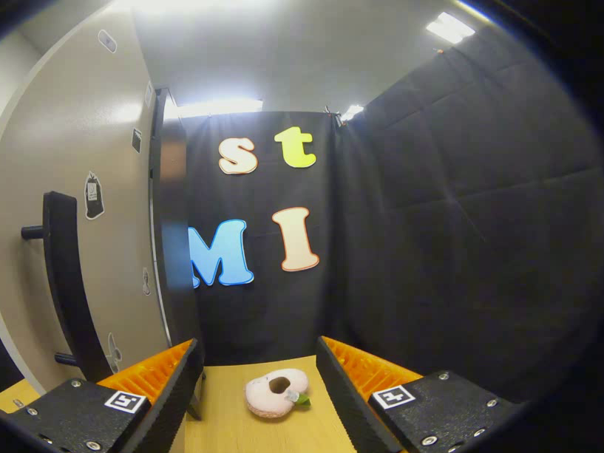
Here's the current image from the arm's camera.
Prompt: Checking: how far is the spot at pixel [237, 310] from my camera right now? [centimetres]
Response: 89.6 centimetres

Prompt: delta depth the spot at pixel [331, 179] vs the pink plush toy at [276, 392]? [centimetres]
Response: 67.1 centimetres

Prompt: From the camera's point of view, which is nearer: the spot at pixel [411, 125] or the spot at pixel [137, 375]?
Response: the spot at pixel [137, 375]

